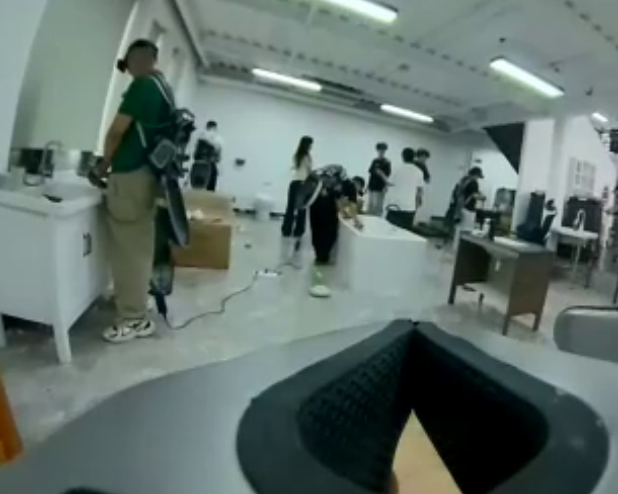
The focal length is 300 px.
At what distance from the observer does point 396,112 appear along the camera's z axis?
4.89 meters

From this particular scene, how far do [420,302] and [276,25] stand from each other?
376.6 cm

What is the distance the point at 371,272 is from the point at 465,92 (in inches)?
137.20

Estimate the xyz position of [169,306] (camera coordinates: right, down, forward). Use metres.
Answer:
(-1.016, 0.447, 2.318)

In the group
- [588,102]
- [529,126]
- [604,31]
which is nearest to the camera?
[604,31]

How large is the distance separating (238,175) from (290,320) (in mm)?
3724

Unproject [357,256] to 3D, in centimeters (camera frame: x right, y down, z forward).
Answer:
(45.9, 9.5, 297.8)

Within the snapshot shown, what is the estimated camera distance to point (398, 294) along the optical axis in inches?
119.78

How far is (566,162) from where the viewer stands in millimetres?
3455

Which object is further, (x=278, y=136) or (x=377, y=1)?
(x=278, y=136)

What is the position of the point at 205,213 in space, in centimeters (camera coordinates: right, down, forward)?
(-104.4, -31.0, 318.2)

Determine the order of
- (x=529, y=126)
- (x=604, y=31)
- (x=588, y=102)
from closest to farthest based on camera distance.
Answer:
(x=604, y=31) → (x=588, y=102) → (x=529, y=126)

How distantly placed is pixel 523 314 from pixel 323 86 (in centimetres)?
454.5

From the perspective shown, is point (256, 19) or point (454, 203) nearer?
point (256, 19)

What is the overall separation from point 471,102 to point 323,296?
4.26 meters

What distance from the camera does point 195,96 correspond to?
5019 millimetres

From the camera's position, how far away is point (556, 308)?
2546 mm

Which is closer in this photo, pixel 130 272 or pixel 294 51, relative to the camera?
pixel 130 272

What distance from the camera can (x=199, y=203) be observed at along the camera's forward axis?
3280mm

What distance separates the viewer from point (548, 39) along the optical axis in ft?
6.47

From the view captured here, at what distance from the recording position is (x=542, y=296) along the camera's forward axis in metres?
2.12

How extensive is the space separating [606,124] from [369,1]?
14.447 feet

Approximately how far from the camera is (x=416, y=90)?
180.58 inches
